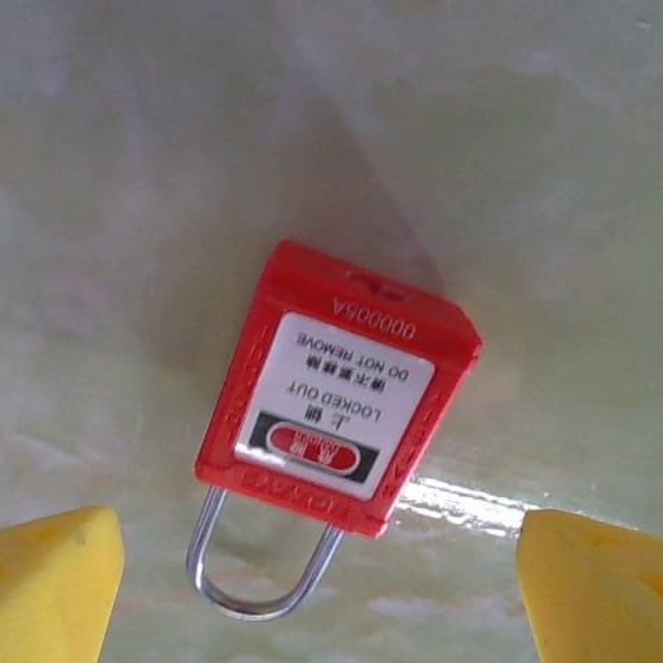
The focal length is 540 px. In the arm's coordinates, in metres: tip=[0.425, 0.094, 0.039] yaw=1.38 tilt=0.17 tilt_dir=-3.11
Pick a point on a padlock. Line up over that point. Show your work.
Padlock: pixel (350, 365)
Going straight down, the gripper lands at: (319, 480)
Offset right in the image ≈ 0.005 m
Offset up in the image ≈ 0.023 m
Image right, in the arm's axes = (cos(yaw), sin(yaw)) = (cos(1.38), sin(1.38)) = (0.190, 0.982)
Image up, in the arm's axes = (-sin(yaw), cos(yaw)) = (-0.982, 0.190)
Move = offset right × image right + offset up × image up = 0.005 × (0.190, 0.982) + 0.023 × (-0.982, 0.190) = (-0.022, 0.009) m
Target = tip + move = (0.425, 0.094) + (-0.022, 0.009) = (0.403, 0.103) m
Length of the move = √((-0.022)² + 0.009²) = 0.024 m
Lined up before moving (within 0.02 m)? 0.024 ≥ 0.02, so no
